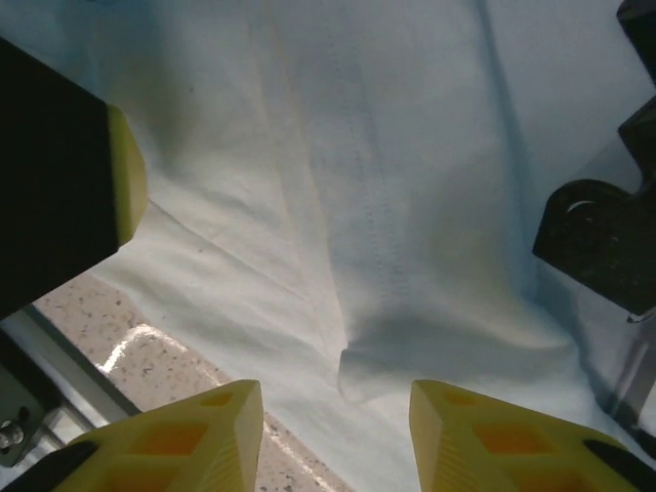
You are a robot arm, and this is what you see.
Question: What is the distance between the camera and the spot at (147, 39)?
Answer: ~13.8 cm

Question: Judging from the image, how far is the spot at (505, 291) from the spot at (64, 339)?
Answer: ~20.1 cm

Question: So how far away from us is the spot at (64, 339) in this picture?
Answer: ~19.5 cm

Question: From this vantage point, how far off is the spot at (316, 131)?
Answer: ~12.7 cm

Question: Let me know the depth of the spot at (245, 201).
Answer: ~14.2 cm

Question: Along the viewing direction, how far away is the spot at (546, 370)?
Answer: ~11.7 cm

Question: Is distance camera to the spot at (612, 352) smaller than 30 cm?
Answer: yep

Question: What's the distance to the spot at (505, 291) from the camera position?
Answer: ~12.2 cm

